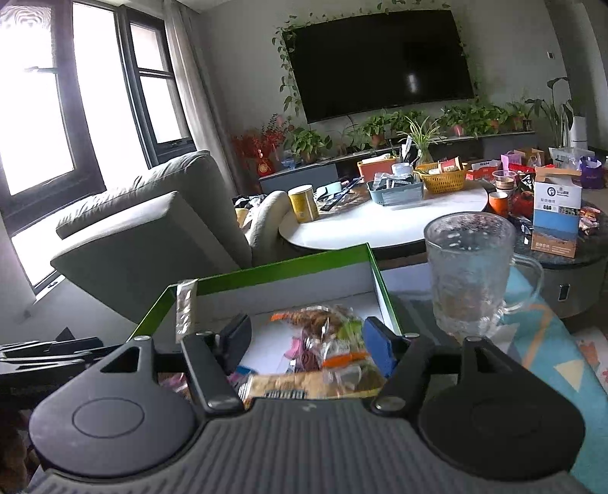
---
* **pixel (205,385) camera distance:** 0.06 metres.
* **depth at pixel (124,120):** 1.52 metres.
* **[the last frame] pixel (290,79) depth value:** 2.24 metres.
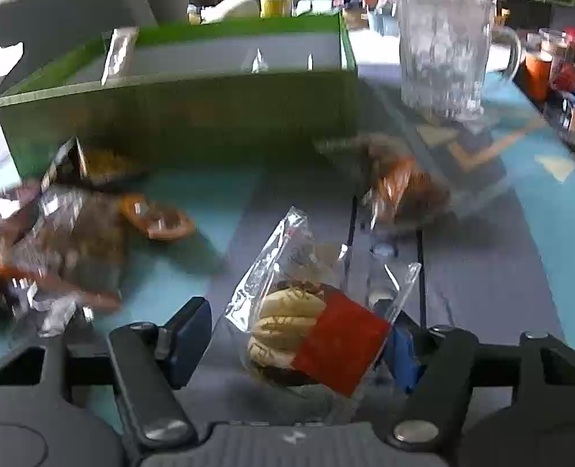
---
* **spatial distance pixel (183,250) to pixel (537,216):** 0.21 metres.
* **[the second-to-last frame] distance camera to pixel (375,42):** 1.96 metres.
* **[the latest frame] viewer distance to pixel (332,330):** 0.12 metres.
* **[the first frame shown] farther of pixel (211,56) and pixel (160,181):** Pixel (211,56).
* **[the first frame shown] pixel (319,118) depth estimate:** 2.36 metres.
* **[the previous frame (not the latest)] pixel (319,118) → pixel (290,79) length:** 0.45 metres.
